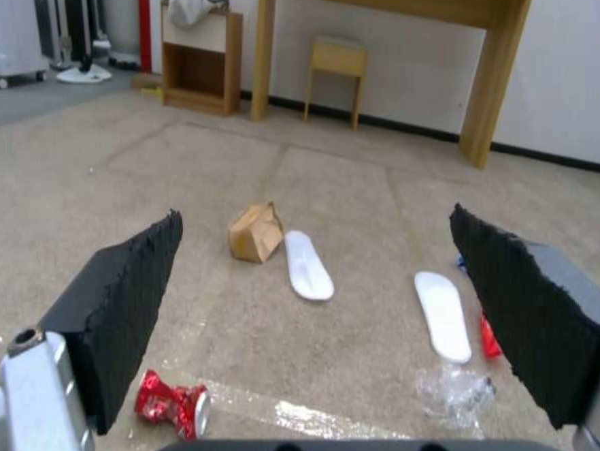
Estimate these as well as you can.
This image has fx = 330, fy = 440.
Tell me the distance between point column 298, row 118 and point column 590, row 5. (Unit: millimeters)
about 1754mm
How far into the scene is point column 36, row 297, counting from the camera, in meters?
about 0.673m
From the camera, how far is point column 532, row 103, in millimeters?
about 2152mm
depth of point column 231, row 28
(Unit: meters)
about 1.864m
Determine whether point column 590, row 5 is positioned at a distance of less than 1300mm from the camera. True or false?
false
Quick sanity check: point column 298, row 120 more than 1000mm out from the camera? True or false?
true
